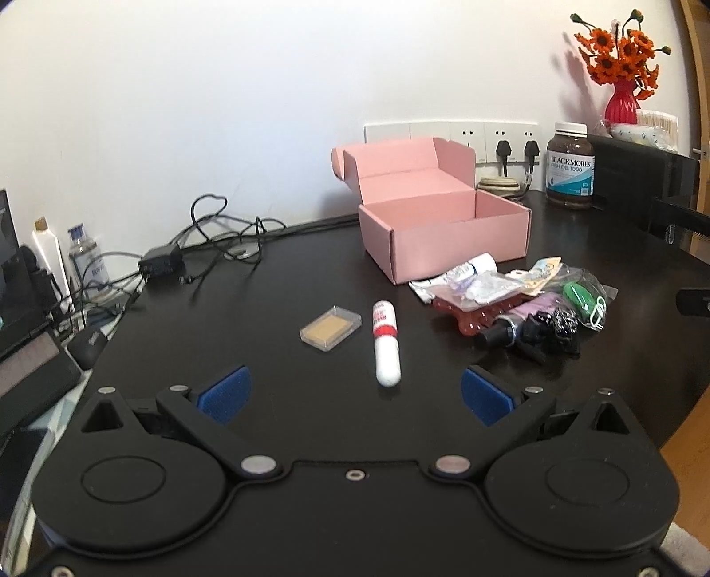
The distance from the camera to pixel column 551, row 162 is 51.2 centimeters.
Pixel column 412, row 333 lies at roughly 26.1 centimeters from the camera.
Going straight from pixel column 490, row 239 to pixel column 412, row 333 covers 15.1 centimeters.
